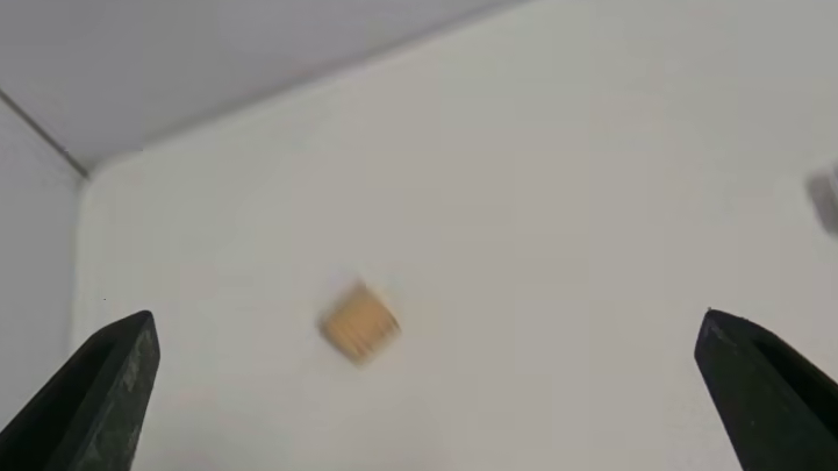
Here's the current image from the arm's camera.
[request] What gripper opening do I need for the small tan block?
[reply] 1.4in.
